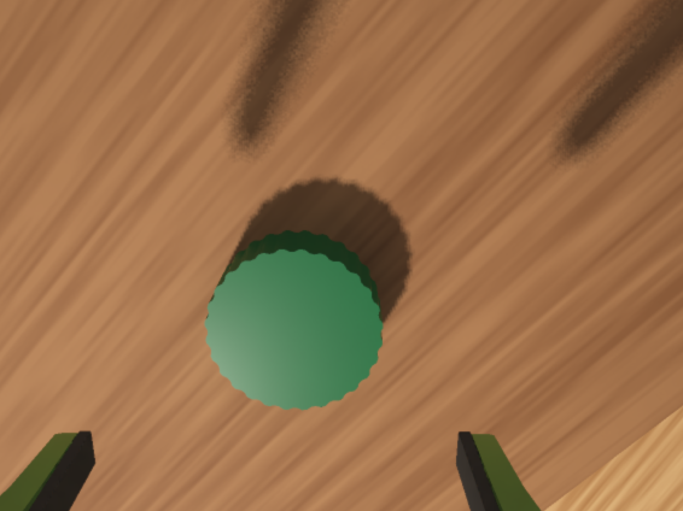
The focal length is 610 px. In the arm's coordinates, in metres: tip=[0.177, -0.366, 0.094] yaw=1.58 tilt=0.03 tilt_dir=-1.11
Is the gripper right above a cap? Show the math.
Cap: pixel (295, 321)
Where the gripper would land: (291, 348)
Offset right in the image ≈ 0.001 m
Offset up in the image ≈ 0.008 m
Image right, in the arm's axes = (cos(yaw), sin(yaw)) = (cos(1.58), sin(1.58)) = (-0.009, 1.000)
Image up, in the arm's axes = (-sin(yaw), cos(yaw)) = (-1.000, -0.009)
Move = offset right * image right + offset up * image up = 0.001 * (-0.009, 1.000) + 0.008 * (-1.000, -0.009) = (-0.008, 0.001) m
Target = tip + move = (0.177, -0.366) + (-0.008, 0.001) = (0.169, -0.365) m
Length of the move = sqrt((-0.008)^2 + 0.001^2) = 0.008 m
Lined up (within 0.02 m)? 0.008 < 0.02, so yes
